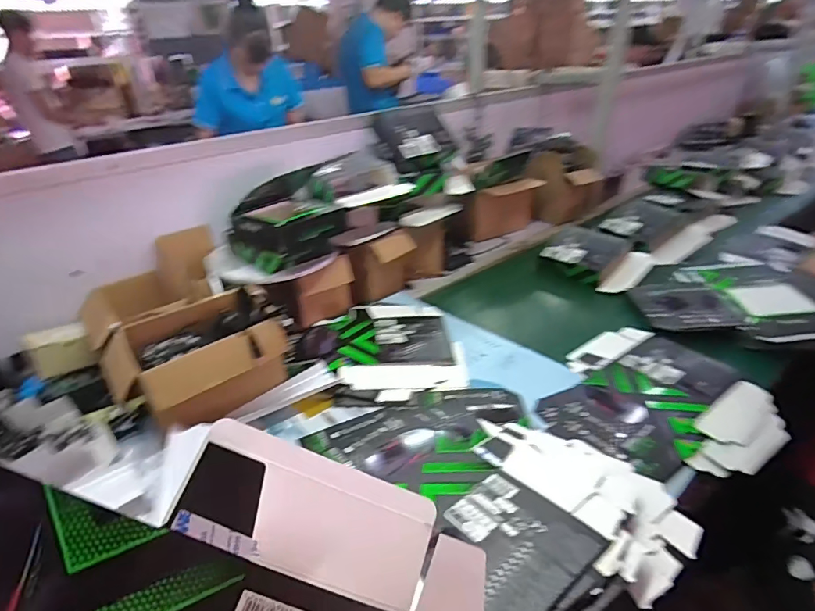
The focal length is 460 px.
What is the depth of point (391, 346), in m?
0.96
